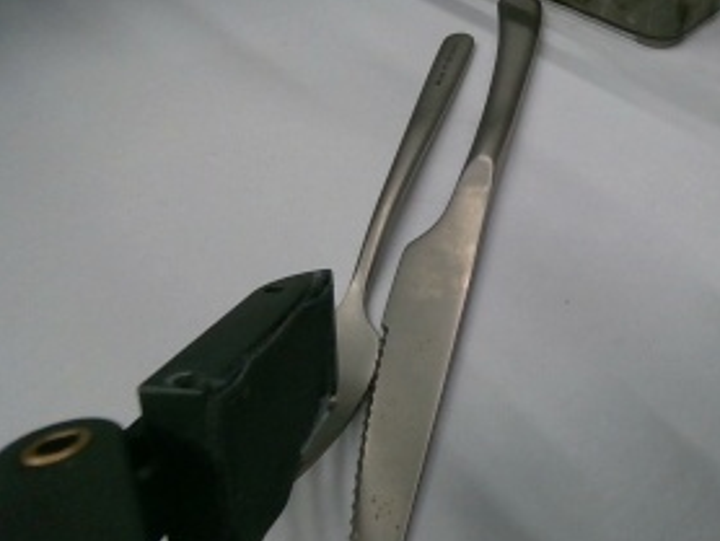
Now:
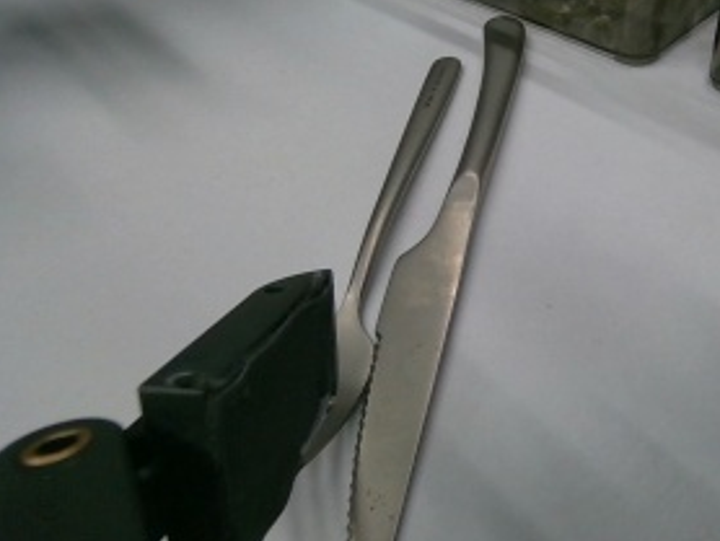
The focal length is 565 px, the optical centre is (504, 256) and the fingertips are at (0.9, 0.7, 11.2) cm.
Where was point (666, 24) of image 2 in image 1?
[693, 5]
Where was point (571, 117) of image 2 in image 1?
[590, 101]
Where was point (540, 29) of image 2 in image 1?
[557, 7]
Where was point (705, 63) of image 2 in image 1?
out of view
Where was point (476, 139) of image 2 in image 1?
[490, 121]
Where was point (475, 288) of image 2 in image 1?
[488, 281]
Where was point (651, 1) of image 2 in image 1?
out of view
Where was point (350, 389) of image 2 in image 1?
[355, 387]
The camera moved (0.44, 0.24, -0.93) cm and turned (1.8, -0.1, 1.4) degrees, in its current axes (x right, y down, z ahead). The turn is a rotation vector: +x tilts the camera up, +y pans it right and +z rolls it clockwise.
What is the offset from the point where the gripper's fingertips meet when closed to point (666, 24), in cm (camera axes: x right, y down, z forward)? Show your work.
In image 1: (693, 5)
Lens distortion: small
Without the rotation = (693, 5) rotated by (-1.8, 0.1, -1.4) degrees = (686, 21)
Parallax in x = 686 − 666 = 20 px
Pixels from centre = 686 − 504 = 182 px
Depth = (focal length × move right − pixels from centre × move ahead) / parallax = (565 × 0.44 − 182 × (-0.93)) / 20 = (248.6 − (-169.26)) / 20 = 417.86 / 20 = 20.9 cm
Right of the camera = (x − centre x) × depth / focal length = (666 − 504) × 20.9 / 565 = 6.0 cm
Down from the camera = (y − centre y) × depth / focal length = (24 − 256) × 20.9 / 565 = -8.6 cm
From the fingertips = (right, down, depth) − fingertips = (6.0, -8.6, 20.9) − (0.9, 0.7, 11.2) = (5.1, -9.3, 9.7) cm
If I closed now, would that point be between the fingertips? no
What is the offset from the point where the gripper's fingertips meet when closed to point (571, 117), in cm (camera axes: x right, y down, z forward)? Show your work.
In image 1: (590, 101)
Lens distortion: small
Without the rotation = (590, 101) rotated by (-1.8, 0.1, -1.4) degrees = (587, 118)
Parallax in x = 587 − 571 = 16 px
Pixels from centre = 587 − 504 = 83 px
Depth = (focal length × move right − pixels from centre × move ahead) / parallax = (565 × 0.44 − 83 × (-0.93)) / 16 = (248.6 − (-77.19)) / 16 = 325.79 / 16 = 20.4 cm
Right of the camera = (x − centre x) × depth / focal length = (571 − 504) × 20.4 / 565 = 2.4 cm
Down from the camera = (y − centre y) × depth / focal length = (117 − 256) × 20.4 / 565 = -5.0 cm
From the fingertips = (right, down, depth) − fingertips = (2.4, -5.0, 20.4) − (0.9, 0.7, 11.2) = (1.5, -5.7, 9.2) cm
If I closed now, would that point be between the fingertips? no
